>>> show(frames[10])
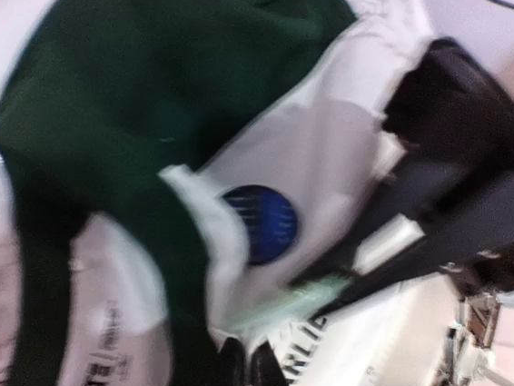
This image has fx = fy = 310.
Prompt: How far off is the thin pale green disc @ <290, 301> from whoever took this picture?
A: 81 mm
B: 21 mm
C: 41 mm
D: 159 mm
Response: A

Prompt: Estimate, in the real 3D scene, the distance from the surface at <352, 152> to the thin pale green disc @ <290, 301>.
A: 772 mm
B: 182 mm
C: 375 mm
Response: B

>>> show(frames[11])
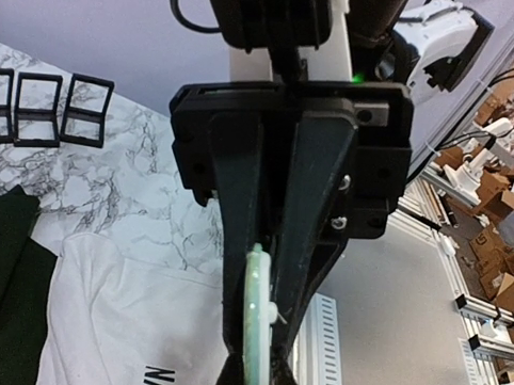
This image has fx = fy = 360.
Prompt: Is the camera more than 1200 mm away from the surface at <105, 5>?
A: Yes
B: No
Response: B

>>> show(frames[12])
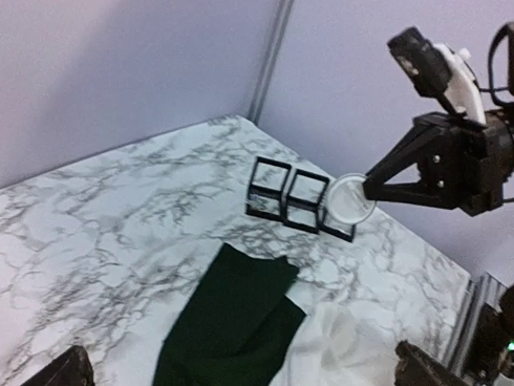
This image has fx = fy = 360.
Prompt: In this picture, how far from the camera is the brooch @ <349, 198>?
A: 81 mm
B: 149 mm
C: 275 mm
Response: C

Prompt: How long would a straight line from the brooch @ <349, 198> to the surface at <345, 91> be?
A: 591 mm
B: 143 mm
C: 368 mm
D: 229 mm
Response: A

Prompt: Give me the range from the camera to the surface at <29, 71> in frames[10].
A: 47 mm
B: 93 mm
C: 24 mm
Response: B

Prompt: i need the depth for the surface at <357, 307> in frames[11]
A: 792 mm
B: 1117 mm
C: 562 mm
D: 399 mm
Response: C

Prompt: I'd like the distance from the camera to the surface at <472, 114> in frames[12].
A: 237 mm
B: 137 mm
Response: A

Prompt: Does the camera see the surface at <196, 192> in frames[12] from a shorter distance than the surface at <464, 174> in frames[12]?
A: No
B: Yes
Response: A

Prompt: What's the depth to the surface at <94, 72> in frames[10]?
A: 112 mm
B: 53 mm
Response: A

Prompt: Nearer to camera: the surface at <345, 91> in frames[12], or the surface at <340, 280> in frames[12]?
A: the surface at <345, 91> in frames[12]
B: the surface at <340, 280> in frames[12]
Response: B

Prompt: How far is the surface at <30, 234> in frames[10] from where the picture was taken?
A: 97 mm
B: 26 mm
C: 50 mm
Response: A

